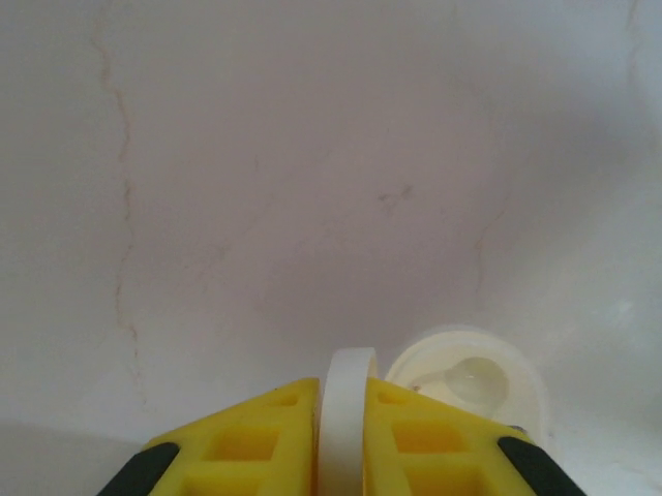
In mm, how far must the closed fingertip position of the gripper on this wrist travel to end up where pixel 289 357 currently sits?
95

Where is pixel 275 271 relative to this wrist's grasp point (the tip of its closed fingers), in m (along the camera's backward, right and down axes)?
(-0.093, -0.027, -0.024)

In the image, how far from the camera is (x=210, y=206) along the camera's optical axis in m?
0.187

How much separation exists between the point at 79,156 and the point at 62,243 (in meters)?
0.040

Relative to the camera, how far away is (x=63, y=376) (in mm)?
178

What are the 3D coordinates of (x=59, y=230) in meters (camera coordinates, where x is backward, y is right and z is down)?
(-0.182, -0.123, -0.007)

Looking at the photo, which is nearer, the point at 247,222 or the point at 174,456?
the point at 174,456

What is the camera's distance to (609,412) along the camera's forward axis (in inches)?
7.58

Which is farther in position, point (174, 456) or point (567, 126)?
point (567, 126)

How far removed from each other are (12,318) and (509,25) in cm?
27.2

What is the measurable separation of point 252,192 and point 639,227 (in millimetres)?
190

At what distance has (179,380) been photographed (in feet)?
0.593

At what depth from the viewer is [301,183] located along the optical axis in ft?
0.624

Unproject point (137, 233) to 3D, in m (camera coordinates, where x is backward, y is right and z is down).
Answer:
(-0.184, -0.088, -0.007)

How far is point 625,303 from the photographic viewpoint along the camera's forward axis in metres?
0.197

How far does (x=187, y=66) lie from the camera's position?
0.625ft

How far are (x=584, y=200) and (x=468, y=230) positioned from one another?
0.062 m

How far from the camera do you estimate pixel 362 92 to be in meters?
0.195

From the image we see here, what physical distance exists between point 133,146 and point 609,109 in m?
0.233

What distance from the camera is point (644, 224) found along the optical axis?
0.656 feet

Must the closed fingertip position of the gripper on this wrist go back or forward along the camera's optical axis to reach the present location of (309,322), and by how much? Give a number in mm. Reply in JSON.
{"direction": "forward", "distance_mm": 93}

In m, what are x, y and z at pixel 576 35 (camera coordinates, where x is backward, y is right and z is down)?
(-0.204, 0.125, -0.108)

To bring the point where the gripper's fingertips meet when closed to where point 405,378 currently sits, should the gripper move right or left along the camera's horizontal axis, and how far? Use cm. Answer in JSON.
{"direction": "right", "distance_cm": 3.2}

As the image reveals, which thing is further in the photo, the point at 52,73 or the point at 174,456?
the point at 52,73

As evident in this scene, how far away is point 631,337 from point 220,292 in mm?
198
